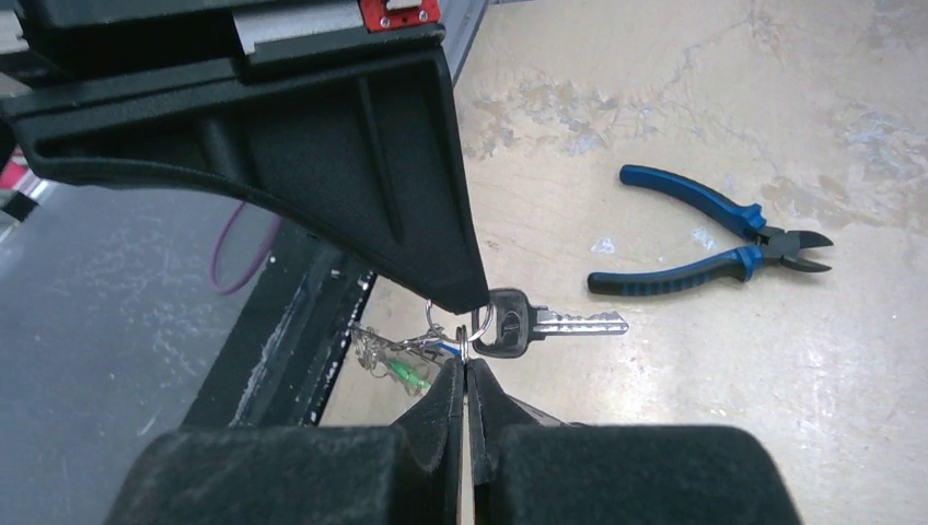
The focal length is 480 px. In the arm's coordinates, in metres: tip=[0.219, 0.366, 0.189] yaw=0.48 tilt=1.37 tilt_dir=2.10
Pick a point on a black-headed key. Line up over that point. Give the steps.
Black-headed key: pixel (512, 323)
Going straight down, the gripper lands at: (536, 453)
Gap right in the picture ≈ 0.012 m (as if seen from straight overhead; perspective puts the point's pixel left of the landing spot)
Gap up in the picture ≈ 0.015 m
Picture right, in the arm's axes = (cos(yaw), sin(yaw)) = (cos(0.48), sin(0.48)) = (0.887, 0.462)
Picture up, in the arm's axes = (-sin(yaw), cos(yaw)) = (-0.462, 0.887)
Move = gap right · picture right + gap up · picture up = 0.012 · (0.887, 0.462) + 0.015 · (-0.462, 0.887) = (0.004, 0.019) m
New position = tip + move = (0.219, 0.366) + (0.004, 0.019) = (0.223, 0.385) m
Length of the move = √(0.004² + 0.019²) = 0.019 m
Already lined up (within 0.02 m)? 0.019 < 0.02, so yes
